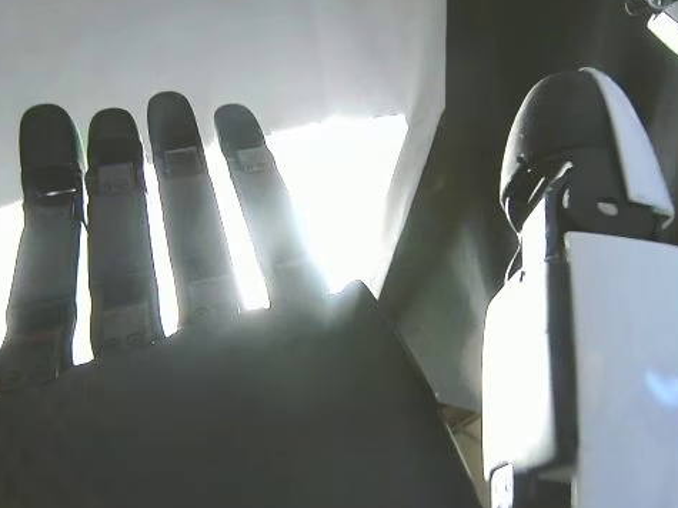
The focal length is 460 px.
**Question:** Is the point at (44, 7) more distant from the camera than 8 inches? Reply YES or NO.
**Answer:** YES

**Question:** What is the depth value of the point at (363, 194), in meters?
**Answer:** 0.788 meters

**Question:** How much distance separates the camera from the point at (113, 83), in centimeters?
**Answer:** 45.4 centimeters

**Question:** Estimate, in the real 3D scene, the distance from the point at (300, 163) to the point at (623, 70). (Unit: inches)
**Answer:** 26.6 inches

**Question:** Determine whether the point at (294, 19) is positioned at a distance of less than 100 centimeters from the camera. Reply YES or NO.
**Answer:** YES

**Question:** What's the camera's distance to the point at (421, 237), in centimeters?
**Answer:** 95.8 centimeters

